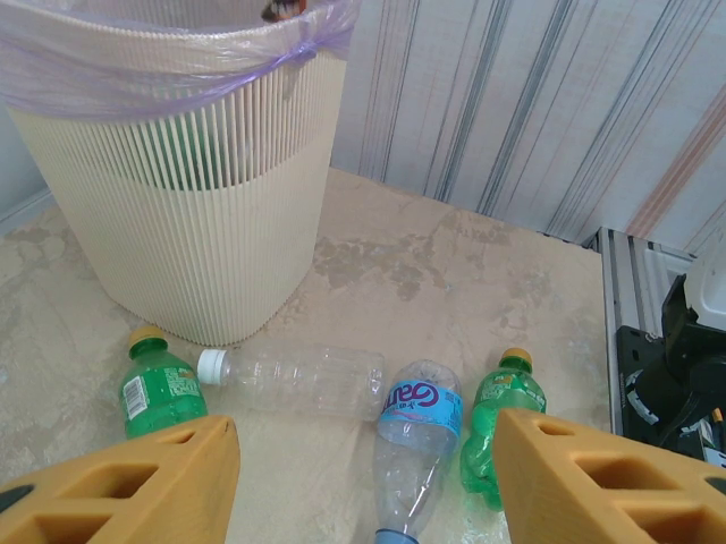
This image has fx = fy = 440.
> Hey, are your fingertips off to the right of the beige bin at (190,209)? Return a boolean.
true
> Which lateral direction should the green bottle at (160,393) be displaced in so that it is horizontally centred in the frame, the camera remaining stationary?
right
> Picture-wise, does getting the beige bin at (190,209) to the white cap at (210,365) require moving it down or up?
down
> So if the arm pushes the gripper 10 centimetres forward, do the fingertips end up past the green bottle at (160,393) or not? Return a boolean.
false
